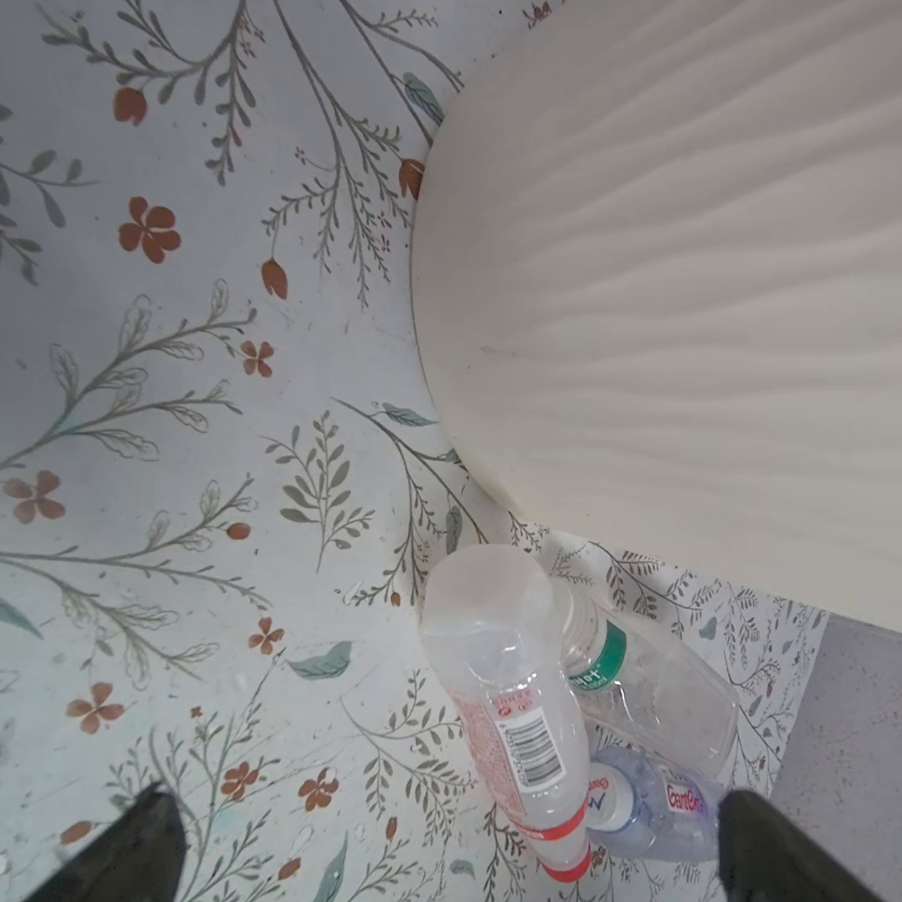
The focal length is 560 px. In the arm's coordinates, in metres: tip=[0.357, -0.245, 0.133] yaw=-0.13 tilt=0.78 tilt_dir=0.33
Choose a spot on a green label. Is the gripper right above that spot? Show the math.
Green label: pixel (613, 654)
Where the gripper would land: (192, 617)
Gap right in the image ≈ 0.185 m
Gap up in the image ≈ -0.049 m
Image right, in the arm's axes = (cos(yaw), sin(yaw)) = (cos(-0.13), sin(-0.13)) = (0.992, -0.130)
Image up, in the arm's axes = (-sin(yaw), cos(yaw)) = (0.130, 0.992)
Move = gap right × image right + gap up × image up = 0.185 × (0.992, -0.130) + (-0.049) × (0.130, 0.992) = (0.177, -0.073) m
New position = tip + move = (0.357, -0.245) + (0.177, -0.073) = (0.534, -0.318) m
Distance to move = √(0.177² + (-0.073)²) = 0.191 m
Lined up (within 0.02 m)? 0.191 ≥ 0.02, so no
